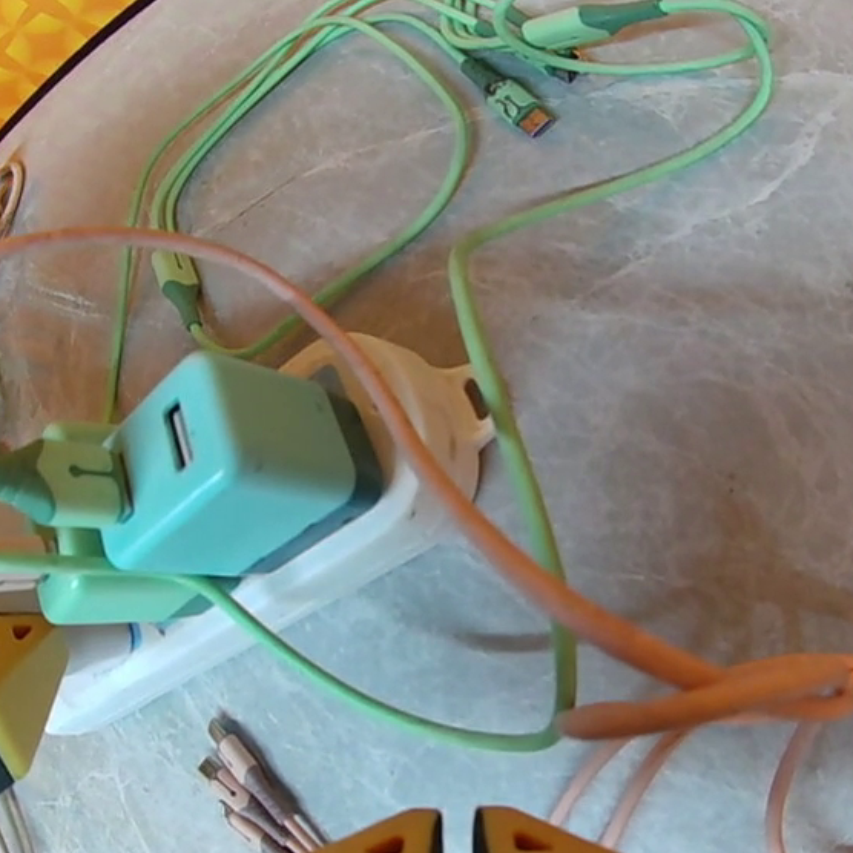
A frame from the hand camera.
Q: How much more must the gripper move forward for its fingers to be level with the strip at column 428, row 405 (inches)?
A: 2.8 inches.
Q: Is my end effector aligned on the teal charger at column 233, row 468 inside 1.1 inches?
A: Nope.
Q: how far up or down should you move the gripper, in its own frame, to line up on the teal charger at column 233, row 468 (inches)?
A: Up: 1.7 inches.
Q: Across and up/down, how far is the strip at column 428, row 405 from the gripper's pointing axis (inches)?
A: Left: 0.3 inches and up: 1.5 inches.
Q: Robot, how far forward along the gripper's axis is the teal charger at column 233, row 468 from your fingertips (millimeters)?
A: 27 millimeters.
